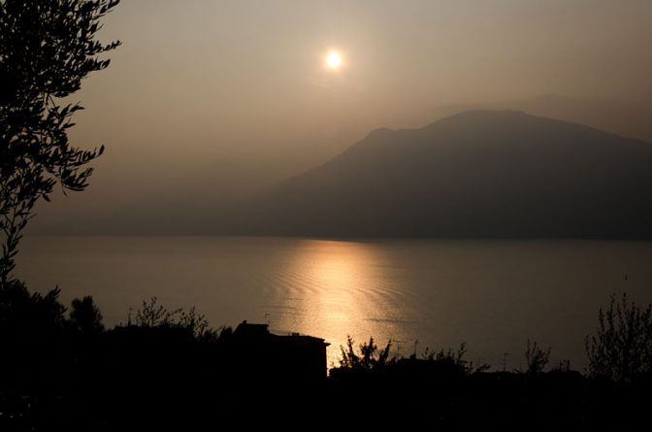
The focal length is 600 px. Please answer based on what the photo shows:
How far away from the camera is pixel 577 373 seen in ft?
57.8

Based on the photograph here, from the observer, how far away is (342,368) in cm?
1107

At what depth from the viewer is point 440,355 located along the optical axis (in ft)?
50.4

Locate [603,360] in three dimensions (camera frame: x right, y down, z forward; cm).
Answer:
(787, 409, 1698)

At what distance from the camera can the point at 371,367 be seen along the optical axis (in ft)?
32.5

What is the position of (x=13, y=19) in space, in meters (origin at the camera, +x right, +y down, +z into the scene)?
(-4.62, -2.90, 8.86)

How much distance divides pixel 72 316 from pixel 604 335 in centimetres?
2928

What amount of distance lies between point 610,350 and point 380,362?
10046 millimetres

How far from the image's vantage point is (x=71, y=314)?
3531 centimetres

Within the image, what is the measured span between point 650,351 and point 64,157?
1456 cm

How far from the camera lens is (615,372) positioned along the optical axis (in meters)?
16.3

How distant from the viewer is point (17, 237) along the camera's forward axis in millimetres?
8398

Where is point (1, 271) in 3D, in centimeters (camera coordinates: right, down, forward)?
(-455, 77, 840)

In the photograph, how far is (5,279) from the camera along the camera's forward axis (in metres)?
8.48

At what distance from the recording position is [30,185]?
28.2ft

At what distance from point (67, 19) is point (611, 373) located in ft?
51.3
